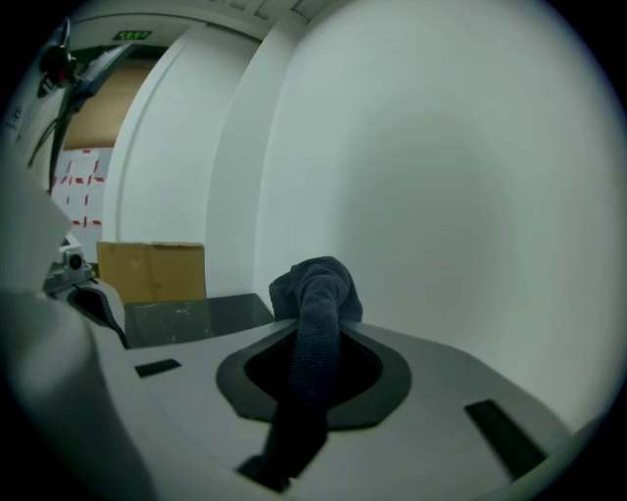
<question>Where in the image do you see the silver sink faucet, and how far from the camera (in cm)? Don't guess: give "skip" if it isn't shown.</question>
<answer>skip</answer>
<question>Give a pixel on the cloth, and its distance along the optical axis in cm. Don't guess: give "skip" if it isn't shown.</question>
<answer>(319, 284), 10.7 centimeters</answer>
